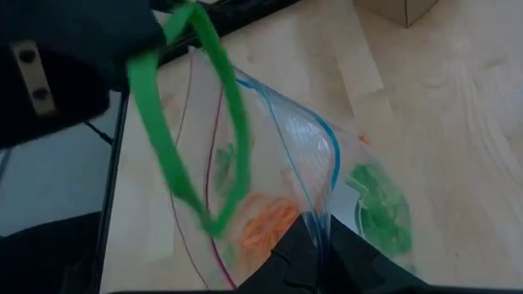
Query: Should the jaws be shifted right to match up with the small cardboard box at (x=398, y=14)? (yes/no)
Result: Yes.
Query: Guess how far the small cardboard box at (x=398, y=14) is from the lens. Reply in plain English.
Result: That's 38.7 cm.
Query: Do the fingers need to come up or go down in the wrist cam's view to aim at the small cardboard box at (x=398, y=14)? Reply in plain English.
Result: Move the hand up.
